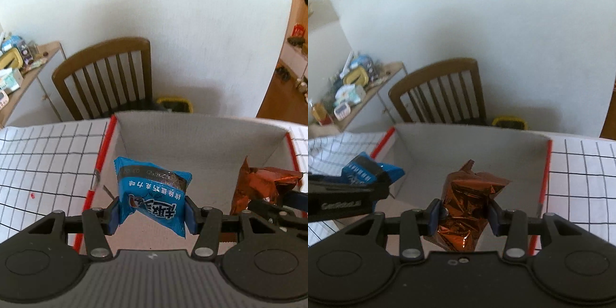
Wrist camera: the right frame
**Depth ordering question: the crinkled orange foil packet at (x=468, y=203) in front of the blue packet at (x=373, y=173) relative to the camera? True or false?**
True.

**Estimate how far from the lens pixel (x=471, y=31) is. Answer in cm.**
I'd say 73.2 centimetres.

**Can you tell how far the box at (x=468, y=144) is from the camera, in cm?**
28.0 centimetres or so.

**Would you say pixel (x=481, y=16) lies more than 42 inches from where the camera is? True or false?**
False.

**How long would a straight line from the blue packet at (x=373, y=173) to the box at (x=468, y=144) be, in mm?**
The distance is about 154 millimetres.

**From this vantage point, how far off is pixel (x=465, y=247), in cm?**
The camera is 11.8 centimetres from pixel (x=465, y=247).

